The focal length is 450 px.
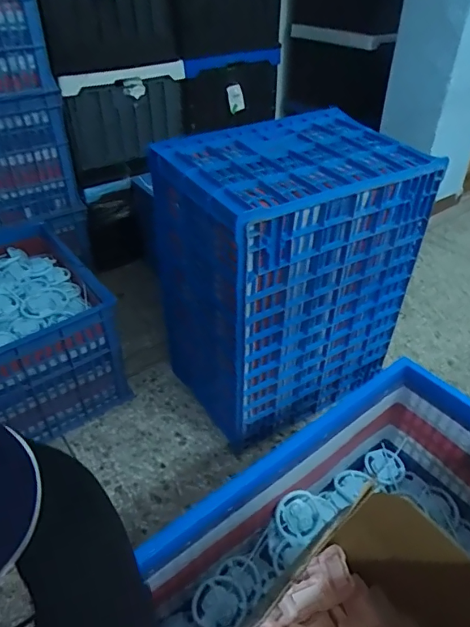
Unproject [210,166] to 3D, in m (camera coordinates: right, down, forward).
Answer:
(-0.057, -0.349, 1.075)

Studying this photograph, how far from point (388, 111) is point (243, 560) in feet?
7.826

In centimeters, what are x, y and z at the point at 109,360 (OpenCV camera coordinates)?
(-39.8, 14.7, 142.1)

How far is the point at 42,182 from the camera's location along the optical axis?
1629 millimetres

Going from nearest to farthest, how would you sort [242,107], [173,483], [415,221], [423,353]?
[415,221], [173,483], [423,353], [242,107]

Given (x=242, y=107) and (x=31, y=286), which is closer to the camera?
(x=31, y=286)

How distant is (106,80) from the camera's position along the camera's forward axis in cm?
172.1

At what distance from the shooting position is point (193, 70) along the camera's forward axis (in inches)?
75.42

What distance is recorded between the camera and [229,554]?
980 mm

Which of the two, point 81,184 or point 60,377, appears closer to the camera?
point 60,377

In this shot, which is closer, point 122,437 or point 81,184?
point 122,437

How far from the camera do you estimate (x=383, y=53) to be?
2483 mm

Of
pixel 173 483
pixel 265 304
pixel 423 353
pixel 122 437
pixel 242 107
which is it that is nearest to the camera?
pixel 265 304

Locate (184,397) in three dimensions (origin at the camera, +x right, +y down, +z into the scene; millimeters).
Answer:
(-182, 299, 1613)

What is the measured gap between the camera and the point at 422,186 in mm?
1104

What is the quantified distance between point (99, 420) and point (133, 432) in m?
0.141

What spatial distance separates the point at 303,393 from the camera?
1.396m

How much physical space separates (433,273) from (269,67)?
1281mm

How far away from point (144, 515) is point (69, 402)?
43.0 centimetres

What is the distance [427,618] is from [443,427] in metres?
0.456

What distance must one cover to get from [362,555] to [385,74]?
8.226 feet

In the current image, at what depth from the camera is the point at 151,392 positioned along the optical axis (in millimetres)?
1597

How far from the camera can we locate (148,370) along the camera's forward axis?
1.720m
